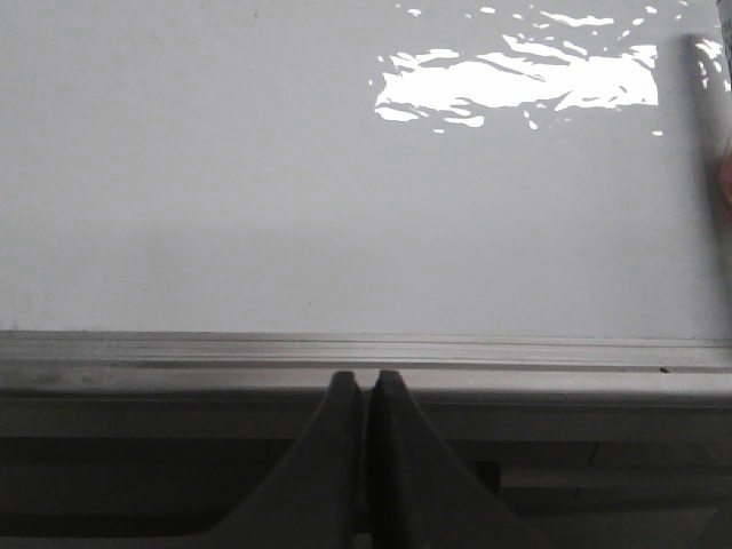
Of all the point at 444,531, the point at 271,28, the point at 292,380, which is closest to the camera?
the point at 444,531

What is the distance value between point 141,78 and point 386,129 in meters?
0.09

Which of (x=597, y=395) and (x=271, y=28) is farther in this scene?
(x=271, y=28)

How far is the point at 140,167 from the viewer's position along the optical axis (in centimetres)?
19.5

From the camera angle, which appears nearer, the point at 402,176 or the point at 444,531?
the point at 444,531

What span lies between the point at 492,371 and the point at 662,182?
89 mm

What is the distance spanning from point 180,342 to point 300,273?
4.5cm

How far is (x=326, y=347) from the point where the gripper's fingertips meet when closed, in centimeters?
7.0

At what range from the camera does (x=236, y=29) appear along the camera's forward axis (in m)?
0.20

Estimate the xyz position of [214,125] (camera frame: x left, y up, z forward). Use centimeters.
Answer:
(5.3, 4.4, 19.8)

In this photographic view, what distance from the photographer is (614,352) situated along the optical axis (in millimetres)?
186

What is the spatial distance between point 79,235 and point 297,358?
0.09 meters

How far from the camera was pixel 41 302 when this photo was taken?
187 millimetres

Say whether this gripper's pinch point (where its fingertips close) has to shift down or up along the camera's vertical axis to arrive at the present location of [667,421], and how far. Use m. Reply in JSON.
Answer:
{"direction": "down", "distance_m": 0.022}

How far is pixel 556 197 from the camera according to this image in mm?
195

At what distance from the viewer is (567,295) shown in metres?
0.19

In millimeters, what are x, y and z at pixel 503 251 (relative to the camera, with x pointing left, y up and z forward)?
(-47, 0, 192)

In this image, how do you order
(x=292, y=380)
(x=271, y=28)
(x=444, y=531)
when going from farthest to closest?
(x=271, y=28)
(x=292, y=380)
(x=444, y=531)

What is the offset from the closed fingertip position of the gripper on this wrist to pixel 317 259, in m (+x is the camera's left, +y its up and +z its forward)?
(0.016, 0.030, 0.075)

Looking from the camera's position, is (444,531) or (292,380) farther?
(292,380)

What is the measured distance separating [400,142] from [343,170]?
0.02 meters

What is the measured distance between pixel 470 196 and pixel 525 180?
0.02 metres

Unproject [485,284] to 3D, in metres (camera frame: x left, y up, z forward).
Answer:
(-0.040, -0.011, 0.191)

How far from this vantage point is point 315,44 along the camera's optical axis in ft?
0.67

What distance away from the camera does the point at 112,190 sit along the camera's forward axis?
194mm

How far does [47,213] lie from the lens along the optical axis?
19.2cm

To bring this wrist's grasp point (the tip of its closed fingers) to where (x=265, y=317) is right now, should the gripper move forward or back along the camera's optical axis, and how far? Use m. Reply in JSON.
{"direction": "forward", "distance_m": 0.072}
